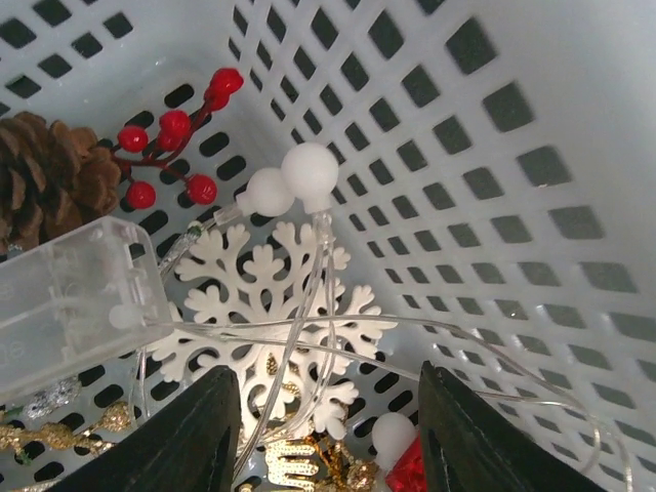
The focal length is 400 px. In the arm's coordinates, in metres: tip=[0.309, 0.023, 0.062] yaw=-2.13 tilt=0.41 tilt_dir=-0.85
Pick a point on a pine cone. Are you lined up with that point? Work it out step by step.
Pine cone: at (59, 179)
Going straight down, the gripper lands at: (317, 336)
Offset right in the picture ≈ -0.070 m
Offset up in the picture ≈ 0.050 m
Picture right, in the arm's axes = (cos(yaw), sin(yaw)) = (cos(-2.13), sin(-2.13)) = (-0.531, -0.848)
Picture up, in the arm's axes = (-sin(yaw), cos(yaw)) = (0.848, -0.531)
Move = offset right × picture right + offset up × picture up = -0.070 × (-0.531, -0.848) + 0.050 × (0.848, -0.531) = (0.080, 0.033) m
New position = tip + move = (0.309, 0.023) + (0.080, 0.033) = (0.389, 0.056) m
Length of the move = √(0.080² + 0.033²) = 0.087 m
Lined up (within 0.02 m)? 0.087 ≥ 0.02, so no
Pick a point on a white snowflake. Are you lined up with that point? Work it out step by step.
White snowflake: at (268, 294)
Going straight down, the gripper lands at: (317, 336)
Offset right in the picture ≈ -0.018 m
Offset up in the picture ≈ 0.015 m
Picture right, in the arm's axes = (cos(yaw), sin(yaw)) = (cos(-2.13), sin(-2.13)) = (-0.531, -0.848)
Picture up, in the arm's axes = (-sin(yaw), cos(yaw)) = (0.848, -0.531)
Move = offset right × picture right + offset up × picture up = -0.018 × (-0.531, -0.848) + 0.015 × (0.848, -0.531) = (0.022, 0.007) m
New position = tip + move = (0.309, 0.023) + (0.022, 0.007) = (0.331, 0.030) m
Length of the move = √(0.022² + 0.007²) = 0.023 m
Lined up (within 0.02 m)? 0.023 ≥ 0.02, so no
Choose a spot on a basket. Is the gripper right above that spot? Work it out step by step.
Basket: at (488, 127)
Going straight down, the gripper lands at: (317, 336)
Offset right in the picture ≈ 0.020 m
Offset up in the picture ≈ 0.054 m
Picture right, in the arm's axes = (cos(yaw), sin(yaw)) = (cos(-2.13), sin(-2.13)) = (-0.531, -0.848)
Picture up, in the arm's axes = (-sin(yaw), cos(yaw)) = (0.848, -0.531)
Move = offset right × picture right + offset up × picture up = 0.020 × (-0.531, -0.848) + 0.054 × (0.848, -0.531) = (0.035, -0.046) m
New position = tip + move = (0.309, 0.023) + (0.035, -0.046) = (0.344, -0.023) m
Length of the move = √(0.035² + (-0.046)²) = 0.058 m
Lined up (within 0.02 m)? 0.058 ≥ 0.02, so no
